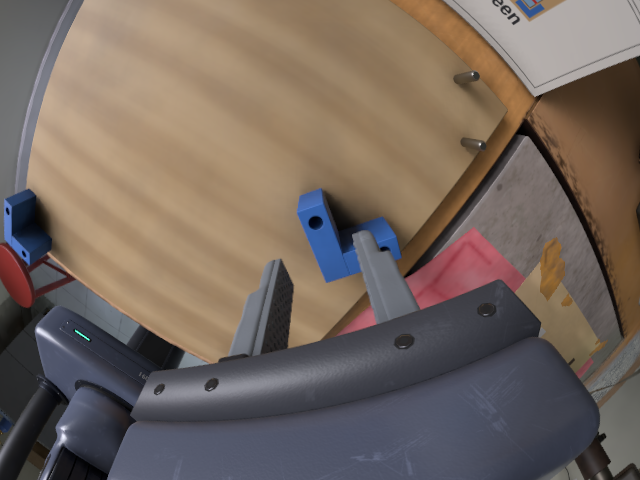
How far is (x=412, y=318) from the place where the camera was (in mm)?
63

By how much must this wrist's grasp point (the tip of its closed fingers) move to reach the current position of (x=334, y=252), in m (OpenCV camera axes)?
(0.009, -0.003, 0.029)

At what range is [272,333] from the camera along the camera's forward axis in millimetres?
105

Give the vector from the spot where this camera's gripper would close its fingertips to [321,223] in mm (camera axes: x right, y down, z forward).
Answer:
(0, -23, 27)

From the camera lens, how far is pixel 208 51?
6.32 inches

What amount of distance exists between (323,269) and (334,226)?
3.2 centimetres

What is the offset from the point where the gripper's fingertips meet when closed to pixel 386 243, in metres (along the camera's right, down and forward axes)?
(0.043, -0.009, 0.027)

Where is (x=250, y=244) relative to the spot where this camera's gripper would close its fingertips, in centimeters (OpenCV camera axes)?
(-5.8, -0.8, 6.9)

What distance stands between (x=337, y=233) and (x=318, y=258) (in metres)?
0.030

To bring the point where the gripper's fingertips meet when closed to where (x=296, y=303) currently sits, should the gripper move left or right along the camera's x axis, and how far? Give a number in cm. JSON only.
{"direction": "left", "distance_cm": 2.2}

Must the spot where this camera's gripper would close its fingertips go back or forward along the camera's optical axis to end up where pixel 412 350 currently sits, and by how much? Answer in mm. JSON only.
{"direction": "back", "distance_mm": 101}

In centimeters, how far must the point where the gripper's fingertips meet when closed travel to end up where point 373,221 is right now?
7.6

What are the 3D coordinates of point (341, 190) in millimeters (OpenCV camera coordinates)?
(16, -37, 208)

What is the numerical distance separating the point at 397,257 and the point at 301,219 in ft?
0.233

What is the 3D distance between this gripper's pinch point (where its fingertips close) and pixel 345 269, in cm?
3.9

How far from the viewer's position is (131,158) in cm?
19.0

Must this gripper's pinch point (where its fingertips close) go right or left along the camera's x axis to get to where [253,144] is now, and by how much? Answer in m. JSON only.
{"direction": "left", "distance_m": 0.050}

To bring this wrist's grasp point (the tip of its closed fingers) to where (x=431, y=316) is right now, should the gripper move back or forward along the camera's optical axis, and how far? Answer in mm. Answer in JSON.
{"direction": "back", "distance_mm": 95}

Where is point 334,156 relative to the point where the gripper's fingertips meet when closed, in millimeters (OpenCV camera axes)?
(10, -73, 42)

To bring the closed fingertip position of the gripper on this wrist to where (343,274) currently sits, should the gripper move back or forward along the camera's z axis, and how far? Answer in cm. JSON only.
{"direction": "forward", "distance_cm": 3.6}
